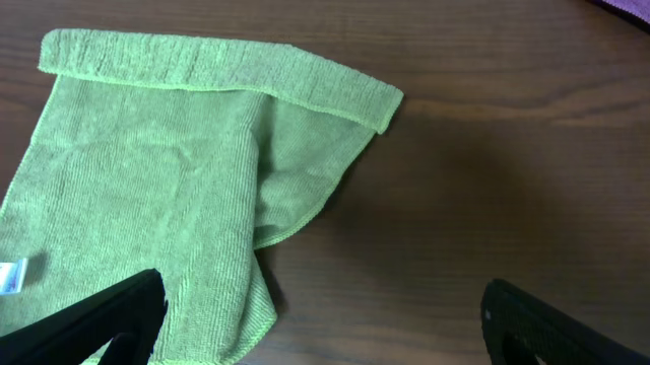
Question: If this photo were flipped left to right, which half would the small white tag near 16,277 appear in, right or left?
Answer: right

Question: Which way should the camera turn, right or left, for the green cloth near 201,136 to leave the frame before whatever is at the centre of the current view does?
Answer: right

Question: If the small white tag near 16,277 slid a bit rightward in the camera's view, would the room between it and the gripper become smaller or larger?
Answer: smaller

